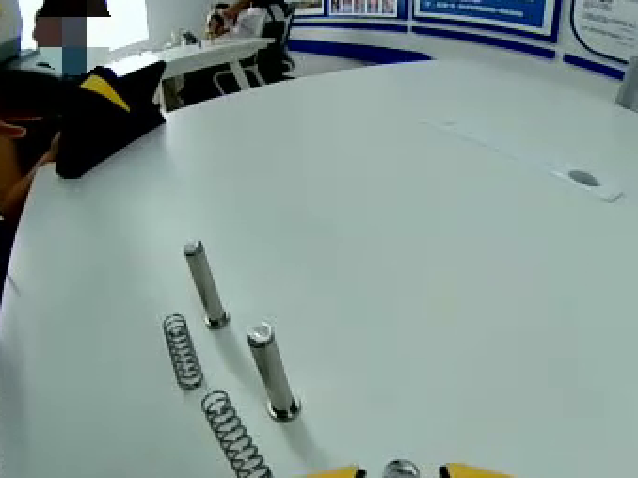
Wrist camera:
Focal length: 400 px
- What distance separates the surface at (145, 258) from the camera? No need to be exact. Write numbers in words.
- thirteen inches
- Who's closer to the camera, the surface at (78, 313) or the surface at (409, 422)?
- the surface at (409, 422)
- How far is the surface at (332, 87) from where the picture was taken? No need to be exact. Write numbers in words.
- thirty inches
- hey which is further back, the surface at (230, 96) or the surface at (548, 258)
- the surface at (230, 96)
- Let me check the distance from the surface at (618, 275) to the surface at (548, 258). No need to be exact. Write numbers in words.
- two inches
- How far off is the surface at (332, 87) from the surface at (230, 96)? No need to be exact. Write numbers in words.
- eight inches
